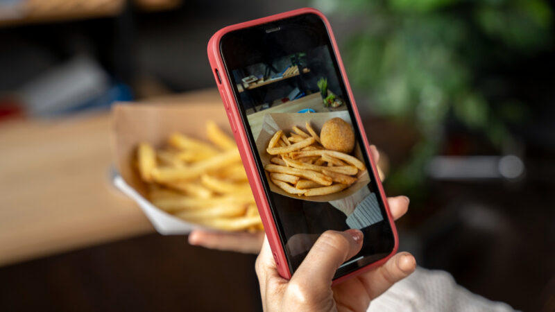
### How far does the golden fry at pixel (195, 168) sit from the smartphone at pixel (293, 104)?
137 mm

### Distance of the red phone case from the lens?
360 mm

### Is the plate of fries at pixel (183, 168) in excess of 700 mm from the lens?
no

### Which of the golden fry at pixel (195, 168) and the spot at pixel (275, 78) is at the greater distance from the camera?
the golden fry at pixel (195, 168)

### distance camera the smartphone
372 mm

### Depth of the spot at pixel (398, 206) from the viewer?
397 mm

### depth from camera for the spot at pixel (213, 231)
455 mm

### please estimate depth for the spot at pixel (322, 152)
370 mm

